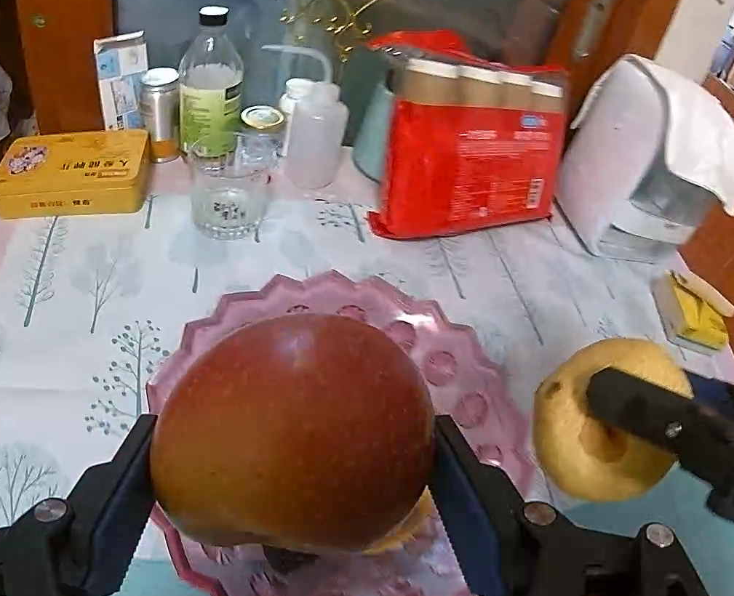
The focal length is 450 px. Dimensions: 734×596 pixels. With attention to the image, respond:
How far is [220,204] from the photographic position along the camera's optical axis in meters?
0.422

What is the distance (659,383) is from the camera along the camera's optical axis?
141 mm

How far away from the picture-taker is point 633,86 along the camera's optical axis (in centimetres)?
47.4

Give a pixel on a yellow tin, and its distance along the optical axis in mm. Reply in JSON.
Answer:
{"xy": [70, 172], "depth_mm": 389}

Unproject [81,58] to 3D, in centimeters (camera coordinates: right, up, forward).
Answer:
(-35.2, 31.8, 42.9)

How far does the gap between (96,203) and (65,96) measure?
223 millimetres

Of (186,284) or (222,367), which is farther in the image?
(186,284)

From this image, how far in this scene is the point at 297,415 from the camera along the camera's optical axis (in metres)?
0.080

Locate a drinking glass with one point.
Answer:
[228,200]

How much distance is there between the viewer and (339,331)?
0.314 feet

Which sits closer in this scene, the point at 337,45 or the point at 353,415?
the point at 353,415

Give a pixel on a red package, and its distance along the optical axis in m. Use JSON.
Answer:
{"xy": [471, 168], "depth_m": 0.480}

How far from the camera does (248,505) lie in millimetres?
76

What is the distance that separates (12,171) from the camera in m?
0.367

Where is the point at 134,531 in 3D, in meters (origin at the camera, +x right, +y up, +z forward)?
(-0.047, -0.050, 0.076)

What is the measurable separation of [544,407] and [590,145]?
554 mm

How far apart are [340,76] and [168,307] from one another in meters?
0.390

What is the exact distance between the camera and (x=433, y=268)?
1.659 ft

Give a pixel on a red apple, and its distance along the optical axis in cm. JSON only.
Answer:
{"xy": [292, 434], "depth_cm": 7.8}

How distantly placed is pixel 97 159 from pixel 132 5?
21.6 centimetres

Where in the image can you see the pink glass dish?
[466,375]

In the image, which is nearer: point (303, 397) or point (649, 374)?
point (303, 397)
